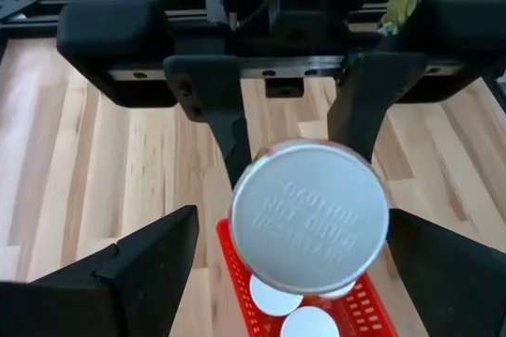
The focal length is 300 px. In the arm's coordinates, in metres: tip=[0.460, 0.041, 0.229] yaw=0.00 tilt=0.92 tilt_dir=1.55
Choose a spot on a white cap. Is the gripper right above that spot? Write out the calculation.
White cap: pixel (309, 322)
Spot straight below the gripper: (296, 224)
Offset right in the picture ≈ 0.025 m
Offset up in the picture ≈ -0.015 m
Picture right, in the arm's axes = (cos(yaw), sin(yaw)) = (cos(0.00), sin(0.00)) = (1.000, 0.000)
Picture up, in the arm's axes = (-sin(yaw), cos(yaw)) = (0.000, 1.000)
Move = offset right · picture right + offset up · picture up = 0.025 · (1.000, 0.000) + (-0.015) · (0.000, 1.000) = (0.025, -0.015) m
Goal = tip + move = (0.460, 0.041) + (0.025, -0.015) = (0.485, 0.026) m
Length of the move = √(0.025² + (-0.015)²) = 0.029 m
Lined up (within 0.02 m)? 0.029 ≥ 0.02, so no
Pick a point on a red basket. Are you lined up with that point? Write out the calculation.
Red basket: pixel (357, 312)
Spot straight below the gripper: (296, 224)
Offset right in the picture ≈ 0.077 m
Offset up in the picture ≈ -0.001 m
Picture right, in the arm's axes = (cos(yaw), sin(yaw)) = (cos(0.00), sin(0.00)) = (1.000, 0.000)
Picture up, in the arm's axes = (-sin(yaw), cos(yaw)) = (0.000, 1.000)
Move = offset right · picture right + offset up · picture up = 0.077 · (1.000, 0.000) + (-0.001) · (0.000, 1.000) = (0.077, -0.001) m
Goal = tip + move = (0.460, 0.041) + (0.077, -0.001) = (0.537, 0.040) m
Length of the move = √(0.077² + (-0.001)²) = 0.077 m
Lined up (within 0.02 m)? 0.077 ≥ 0.02, so no
